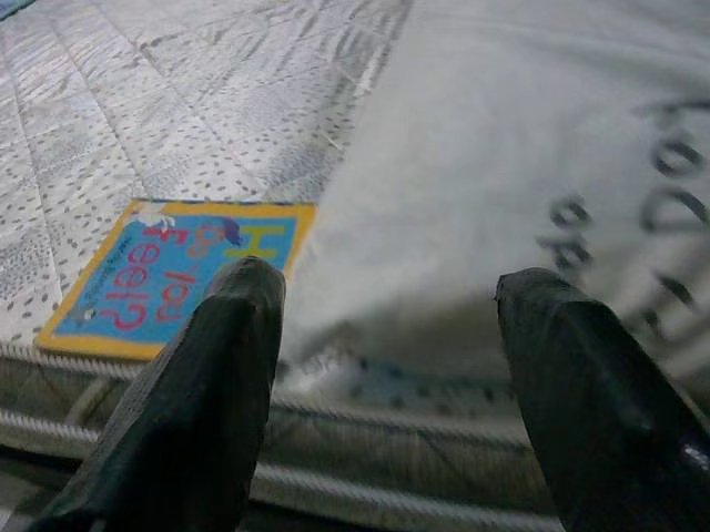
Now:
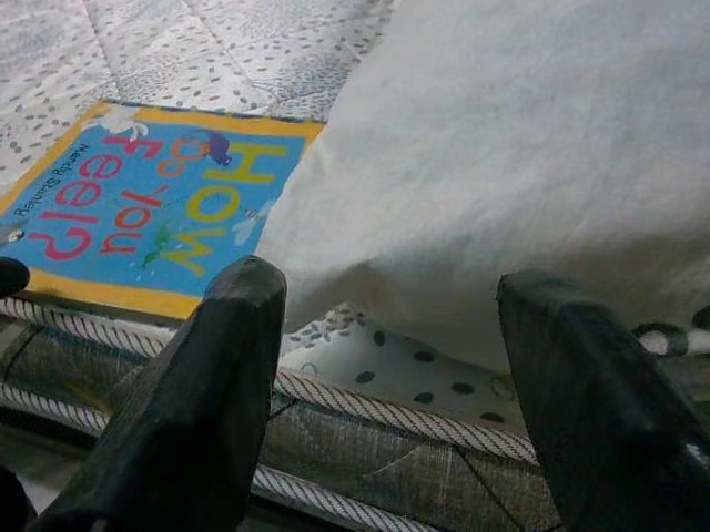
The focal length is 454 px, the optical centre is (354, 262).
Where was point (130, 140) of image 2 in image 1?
[162, 230]
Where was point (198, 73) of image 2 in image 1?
[206, 168]
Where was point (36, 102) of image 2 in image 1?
[80, 203]
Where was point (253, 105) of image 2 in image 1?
[253, 192]
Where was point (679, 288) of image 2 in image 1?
hidden
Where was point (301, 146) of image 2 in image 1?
[294, 225]
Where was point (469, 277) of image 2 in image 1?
[404, 322]
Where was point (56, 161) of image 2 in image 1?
[108, 252]
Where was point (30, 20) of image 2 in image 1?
[60, 130]
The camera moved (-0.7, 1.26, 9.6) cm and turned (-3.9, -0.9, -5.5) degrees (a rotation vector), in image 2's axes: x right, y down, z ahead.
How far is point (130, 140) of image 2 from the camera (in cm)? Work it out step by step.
Match in image 1: (162, 230)
Lens distortion: small
With the camera's turn undone = (162, 230) rotated by (3.9, 0.9, 5.5) degrees = (174, 181)
Disparity in x = 174 − 130 = 44 px
Pixels from centre = 174 − 354 = -180 px
Depth = (focal length × move right − pixels from centre × move ahead) / disparity = (454 × (-0.7) − (-180) × 9.6) / 44 = (-317.8 − (-1728)) / 44 = 1410.2 / 44 = 32.1 cm
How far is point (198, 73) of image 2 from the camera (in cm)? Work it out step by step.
Match in image 1: (206, 168)
Lens distortion: small
With the camera's turn undone = (206, 168) rotated by (3.9, 0.9, 5.5) degrees = (223, 122)
Disparity in y = 122 − 73 = 49 px
Pixels from centre = 122 − 262 = -140 px
Depth = (focal length × move down − pixels from centre × move ahead) / disparity = (454 × 1.26 − (-140) × 9.6) / 49 = (572.04 − (-1344)) / 49 = 1916.04 / 49 = 39.1 cm
